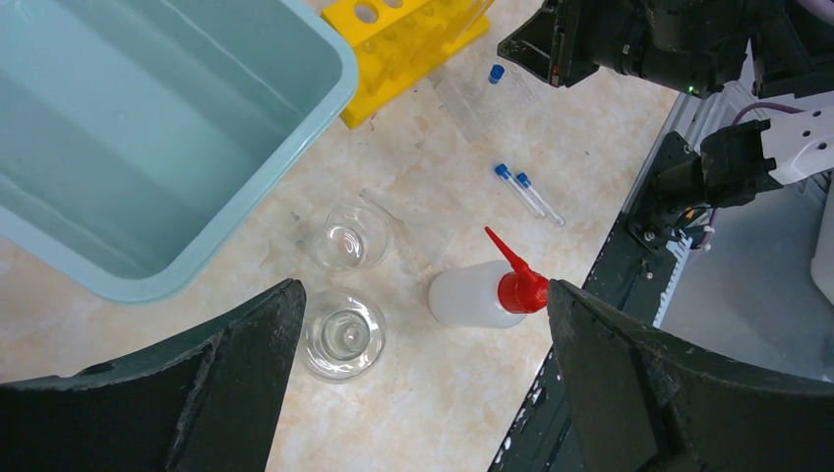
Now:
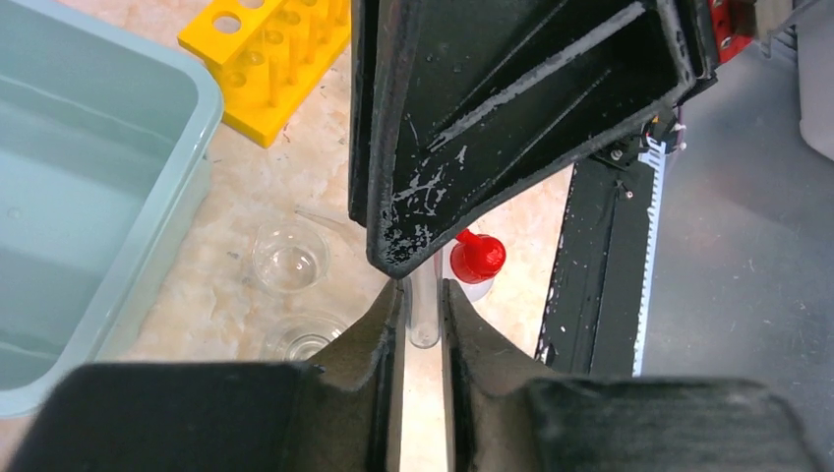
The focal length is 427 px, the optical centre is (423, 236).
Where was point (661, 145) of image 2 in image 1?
[688, 239]
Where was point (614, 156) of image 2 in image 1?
[646, 237]
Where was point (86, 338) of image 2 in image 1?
[194, 255]
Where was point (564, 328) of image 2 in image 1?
[559, 377]
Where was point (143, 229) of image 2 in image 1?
[265, 175]
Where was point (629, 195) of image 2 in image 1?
[649, 276]
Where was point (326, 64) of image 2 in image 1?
[425, 71]
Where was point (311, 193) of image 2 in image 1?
[378, 182]
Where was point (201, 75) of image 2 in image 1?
[348, 57]
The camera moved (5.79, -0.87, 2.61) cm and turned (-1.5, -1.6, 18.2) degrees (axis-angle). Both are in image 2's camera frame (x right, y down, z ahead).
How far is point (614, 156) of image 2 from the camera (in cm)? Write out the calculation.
Match in image 1: (646, 237)
Lens distortion: small
Corrected for the turn = (646, 237) rotated by (1.5, 1.6, -18.2) degrees = (649, 153)
Disparity in x = 649 − 614 = 35 px
Pixels from centre = 649 − 423 = 226 px
Depth = (focal length × move right − pixels from centre × move ahead) / disparity = (427 × 5.79 − 226 × 2.61) / 35 = (2472.33 − 589.86) / 35 = 1882.47 / 35 = 53.8 cm
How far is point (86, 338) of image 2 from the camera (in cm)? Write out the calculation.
Match in image 1: (194, 255)
Lens distortion: small
Corrected for the turn = (194, 255) rotated by (1.5, 1.6, -18.2) degrees = (225, 311)
Disparity in x = 225 − 86 = 139 px
Pixels from centre = 225 − 423 = -198 px
Depth = (focal length × move right − pixels from centre × move ahead) / disparity = (427 × 5.79 − (-198) × 2.61) / 139 = (2472.33 − (-516.78)) / 139 = 2989.11 / 139 = 21.5 cm
